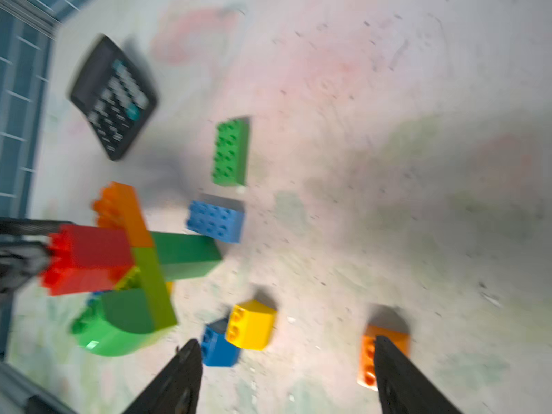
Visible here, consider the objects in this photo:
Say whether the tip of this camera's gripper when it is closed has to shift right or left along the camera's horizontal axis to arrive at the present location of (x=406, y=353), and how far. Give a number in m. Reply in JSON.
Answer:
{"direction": "right", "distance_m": 0.094}

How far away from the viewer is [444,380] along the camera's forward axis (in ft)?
0.520

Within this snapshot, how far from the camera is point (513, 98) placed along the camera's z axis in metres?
0.167

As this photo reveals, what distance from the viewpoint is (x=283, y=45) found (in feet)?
0.910

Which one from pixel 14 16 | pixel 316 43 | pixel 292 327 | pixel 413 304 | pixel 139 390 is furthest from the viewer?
pixel 14 16

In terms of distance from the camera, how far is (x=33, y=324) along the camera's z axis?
481 mm

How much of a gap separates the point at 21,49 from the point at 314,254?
0.861 metres

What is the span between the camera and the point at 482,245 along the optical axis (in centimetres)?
16.1

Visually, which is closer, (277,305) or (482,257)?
(482,257)

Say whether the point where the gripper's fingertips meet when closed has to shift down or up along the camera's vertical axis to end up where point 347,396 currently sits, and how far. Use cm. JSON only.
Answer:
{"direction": "down", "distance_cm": 9.2}

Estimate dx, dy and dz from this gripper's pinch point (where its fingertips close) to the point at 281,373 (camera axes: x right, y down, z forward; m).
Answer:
(0.003, 0.093, 0.122)

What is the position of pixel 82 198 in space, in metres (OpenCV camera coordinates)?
(-0.371, -0.015, 0.457)

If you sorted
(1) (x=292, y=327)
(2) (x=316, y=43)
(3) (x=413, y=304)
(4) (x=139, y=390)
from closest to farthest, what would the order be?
(3) (x=413, y=304), (1) (x=292, y=327), (2) (x=316, y=43), (4) (x=139, y=390)

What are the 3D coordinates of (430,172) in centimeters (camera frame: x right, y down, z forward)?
(12.4, -2.5, 18.4)

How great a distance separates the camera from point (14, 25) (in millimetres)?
590

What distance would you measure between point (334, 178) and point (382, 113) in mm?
67

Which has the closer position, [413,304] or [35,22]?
[413,304]

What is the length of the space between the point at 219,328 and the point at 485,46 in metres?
0.320

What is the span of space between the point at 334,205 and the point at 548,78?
168mm

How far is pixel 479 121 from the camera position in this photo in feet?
0.572

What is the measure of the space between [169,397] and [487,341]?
7.73 inches

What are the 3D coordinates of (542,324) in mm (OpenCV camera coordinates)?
(169, 70, 141)

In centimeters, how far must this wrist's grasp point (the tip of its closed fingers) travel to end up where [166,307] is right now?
11.4

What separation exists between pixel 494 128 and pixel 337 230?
0.135 metres

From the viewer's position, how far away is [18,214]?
575 mm

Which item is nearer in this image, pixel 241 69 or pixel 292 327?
pixel 292 327

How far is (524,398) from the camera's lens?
0.139m
